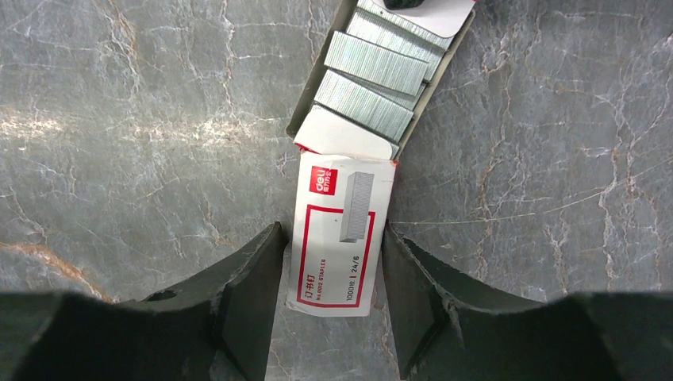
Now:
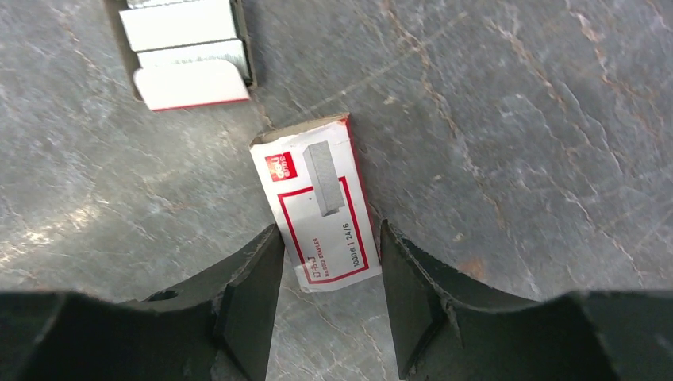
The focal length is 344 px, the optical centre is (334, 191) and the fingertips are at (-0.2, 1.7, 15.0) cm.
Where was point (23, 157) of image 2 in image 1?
[115, 136]
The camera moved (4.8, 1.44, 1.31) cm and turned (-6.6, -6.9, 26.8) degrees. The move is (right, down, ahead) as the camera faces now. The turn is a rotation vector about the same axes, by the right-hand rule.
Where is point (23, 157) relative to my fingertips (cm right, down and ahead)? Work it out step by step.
In image 1: (115, 136)
Lens distortion: small
Corrected for the turn = (115, 136) rotated by (6.6, 6.9, -26.8) degrees = (157, 192)
Shift in x = 157 - 23 = 134 px
Pixels from centre = 157 - 334 = -177 px
Depth = (focal length * move right - pixels from centre * move ahead) / shift = (344 * 4.8 - (-177) * 1.31) / 134 = (1651.2 - (-231.87)) / 134 = 1883.07 / 134 = 14.1 cm
Right of the camera = (x - centre x) * depth / focal length = (23 - 334) * 14.1 / 344 = -12.7 cm
Down from the camera = (y - centre y) * depth / focal length = (157 - 191) * 14.1 / 344 = -1.4 cm
Offset = (right, down, depth) - fingertips = (-12.7, -1.4, 14.1) - (-0.2, 1.7, 15.0) = (-12.5, -3.1, -0.9) cm
Between the fingers? no
